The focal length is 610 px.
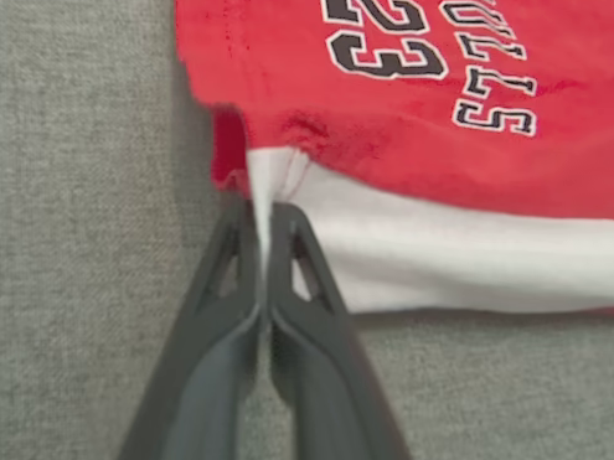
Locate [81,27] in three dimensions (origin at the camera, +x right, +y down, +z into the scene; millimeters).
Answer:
(-49, -44, 125)

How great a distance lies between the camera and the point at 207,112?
0.421 feet

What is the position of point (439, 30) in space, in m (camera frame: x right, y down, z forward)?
(0.035, -0.053, 0.161)

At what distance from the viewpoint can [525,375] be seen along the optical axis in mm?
135

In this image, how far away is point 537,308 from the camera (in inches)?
5.55

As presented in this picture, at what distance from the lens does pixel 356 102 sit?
14.0 cm

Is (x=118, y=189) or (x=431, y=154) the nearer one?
(x=118, y=189)

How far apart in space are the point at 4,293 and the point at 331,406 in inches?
2.44

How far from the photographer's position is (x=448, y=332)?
13.1cm

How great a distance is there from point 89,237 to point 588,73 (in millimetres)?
149

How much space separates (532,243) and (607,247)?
22 mm

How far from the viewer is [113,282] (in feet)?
0.351

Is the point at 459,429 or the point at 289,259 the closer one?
the point at 289,259

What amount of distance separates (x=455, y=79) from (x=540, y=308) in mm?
59

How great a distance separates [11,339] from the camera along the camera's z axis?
97 mm

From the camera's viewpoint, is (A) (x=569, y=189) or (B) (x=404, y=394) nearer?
(B) (x=404, y=394)

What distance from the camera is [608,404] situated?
14.1cm

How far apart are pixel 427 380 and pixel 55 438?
71 mm

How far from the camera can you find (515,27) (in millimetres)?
175

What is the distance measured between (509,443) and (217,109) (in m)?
0.088

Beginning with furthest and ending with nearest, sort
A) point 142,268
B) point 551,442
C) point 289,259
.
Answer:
point 551,442 > point 142,268 > point 289,259

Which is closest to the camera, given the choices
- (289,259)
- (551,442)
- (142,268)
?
(289,259)

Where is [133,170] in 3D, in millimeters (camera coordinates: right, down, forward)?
(-34, -12, 116)
